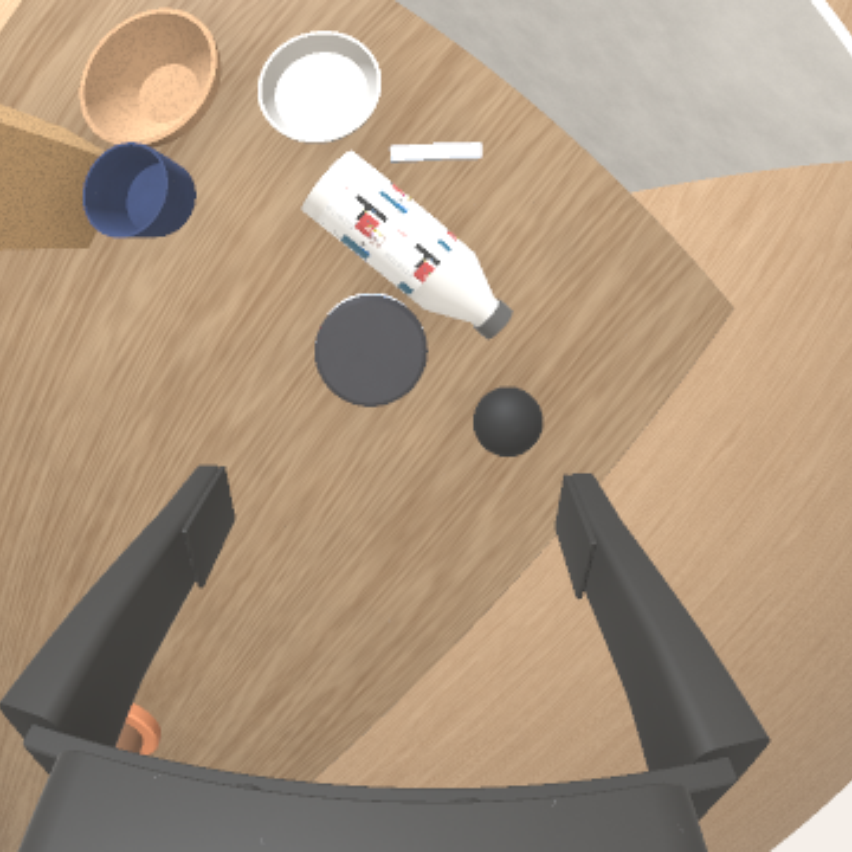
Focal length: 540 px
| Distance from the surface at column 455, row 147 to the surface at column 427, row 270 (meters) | 0.11 m |
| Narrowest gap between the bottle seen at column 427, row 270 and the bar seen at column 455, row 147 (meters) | 0.02 m |
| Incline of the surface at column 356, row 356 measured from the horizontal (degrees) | 0 deg |
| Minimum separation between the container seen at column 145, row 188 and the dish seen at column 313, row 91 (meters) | 0.07 m |
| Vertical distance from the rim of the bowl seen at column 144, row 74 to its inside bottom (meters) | 0.05 m |
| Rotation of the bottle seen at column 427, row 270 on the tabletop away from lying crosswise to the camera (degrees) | 40 deg |
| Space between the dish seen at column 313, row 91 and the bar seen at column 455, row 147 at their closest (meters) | 0.03 m |
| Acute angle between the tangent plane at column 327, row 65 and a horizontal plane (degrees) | 2 deg |
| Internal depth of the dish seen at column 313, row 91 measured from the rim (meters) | 0.02 m |
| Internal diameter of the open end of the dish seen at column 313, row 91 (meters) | 0.09 m |
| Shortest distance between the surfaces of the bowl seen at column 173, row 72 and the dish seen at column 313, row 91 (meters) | 0.03 m |
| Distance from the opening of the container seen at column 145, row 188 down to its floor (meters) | 0.07 m |
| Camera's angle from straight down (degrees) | 19 deg |
